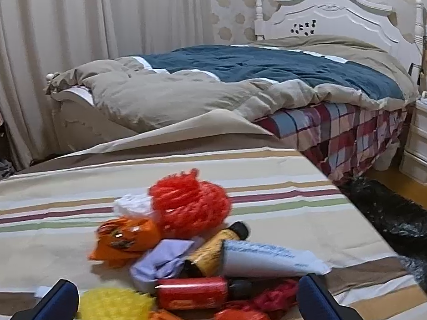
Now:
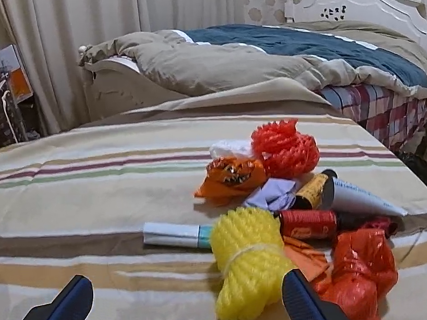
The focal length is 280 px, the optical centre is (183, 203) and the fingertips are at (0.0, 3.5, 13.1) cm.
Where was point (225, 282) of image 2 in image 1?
out of view
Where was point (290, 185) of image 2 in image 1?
[185, 247]
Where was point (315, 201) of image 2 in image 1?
[208, 266]
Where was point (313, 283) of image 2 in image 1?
out of view
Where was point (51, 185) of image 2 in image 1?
out of view
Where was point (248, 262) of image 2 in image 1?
out of view
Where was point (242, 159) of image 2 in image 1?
[137, 219]
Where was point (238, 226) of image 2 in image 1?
[92, 307]
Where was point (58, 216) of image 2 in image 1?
out of view
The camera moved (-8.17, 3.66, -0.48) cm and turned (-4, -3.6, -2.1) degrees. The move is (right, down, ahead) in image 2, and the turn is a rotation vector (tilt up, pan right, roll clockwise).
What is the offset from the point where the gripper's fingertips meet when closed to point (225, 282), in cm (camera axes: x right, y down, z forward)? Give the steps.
Same point in image 1: out of view, so can't triangulate
Depth by eye ≈ 15.4 cm
Right of the camera ≈ 2.4 cm
Down from the camera ≈ 4.6 cm
From the fingertips = (right, down, depth) - fingertips = (2.4, 4.6, 15.4) - (0.0, 3.5, 13.1) = (2.4, 1.1, 2.3) cm
Would the fingertips close on that exact spot? no
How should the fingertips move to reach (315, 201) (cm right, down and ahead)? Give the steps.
Same point in image 1: (208, 266)
Lens distortion: too large to triangulate
Depth by eye ≈ 22.2 cm
Right of the camera ≈ 11.3 cm
Down from the camera ≈ -0.1 cm
From the fingertips = (right, down, depth) - fingertips = (11.3, -0.1, 22.2) - (0.0, 3.5, 13.1) = (11.3, -3.6, 9.1) cm
Would the fingertips close on that exact spot? no
